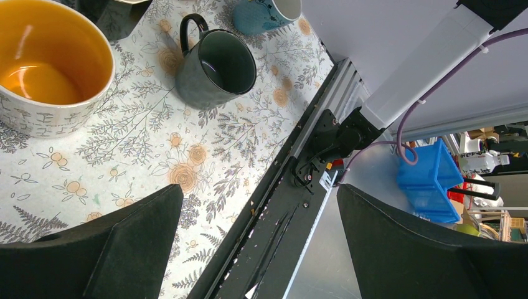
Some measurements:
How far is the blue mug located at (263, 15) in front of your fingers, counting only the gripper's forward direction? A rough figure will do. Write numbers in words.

thirty-six centimetres

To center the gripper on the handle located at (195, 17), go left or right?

left

